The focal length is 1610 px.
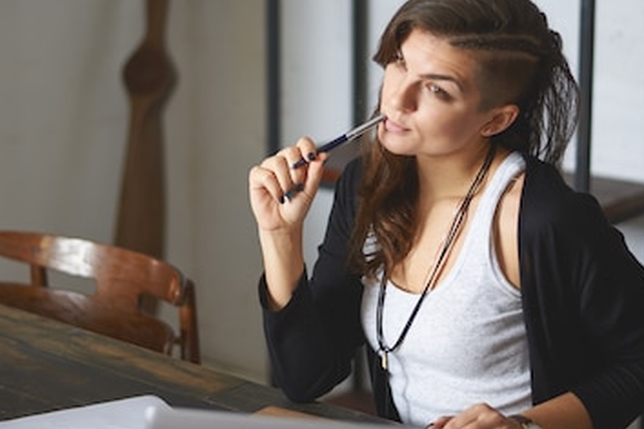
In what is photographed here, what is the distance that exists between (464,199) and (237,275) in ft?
7.01

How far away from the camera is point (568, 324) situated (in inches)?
80.9

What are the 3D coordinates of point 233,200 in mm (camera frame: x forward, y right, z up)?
(4155, -227, 35)

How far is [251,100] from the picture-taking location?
4.05 metres

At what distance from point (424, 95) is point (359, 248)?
26 cm

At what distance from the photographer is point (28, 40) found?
3707mm

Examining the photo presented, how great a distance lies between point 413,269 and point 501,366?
169mm

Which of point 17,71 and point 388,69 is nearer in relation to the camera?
point 388,69

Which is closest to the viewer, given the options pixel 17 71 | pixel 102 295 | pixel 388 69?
pixel 388 69

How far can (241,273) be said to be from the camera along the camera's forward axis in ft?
13.7

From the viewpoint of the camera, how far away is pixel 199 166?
4196 millimetres

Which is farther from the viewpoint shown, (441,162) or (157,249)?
(157,249)

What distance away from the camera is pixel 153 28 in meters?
3.93

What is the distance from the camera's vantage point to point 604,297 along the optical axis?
202cm

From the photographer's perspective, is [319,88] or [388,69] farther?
[319,88]

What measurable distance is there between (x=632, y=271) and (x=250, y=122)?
213 centimetres

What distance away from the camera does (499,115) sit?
2050mm

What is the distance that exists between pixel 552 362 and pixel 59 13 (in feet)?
6.72

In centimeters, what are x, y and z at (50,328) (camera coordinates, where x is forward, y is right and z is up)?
(239, -40, -17)

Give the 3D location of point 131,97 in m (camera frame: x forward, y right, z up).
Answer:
(3.99, -0.47, 0.29)

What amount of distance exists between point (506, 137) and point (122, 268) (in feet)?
2.51

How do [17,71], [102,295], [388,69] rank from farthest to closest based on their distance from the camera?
[17,71], [102,295], [388,69]

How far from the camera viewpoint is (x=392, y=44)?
6.69 feet
